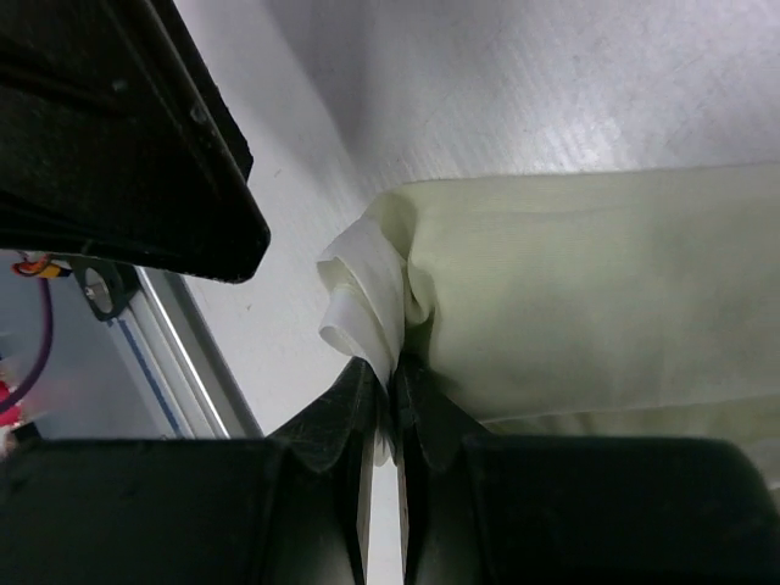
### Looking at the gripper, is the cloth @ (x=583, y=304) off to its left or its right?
Confirmed: right.

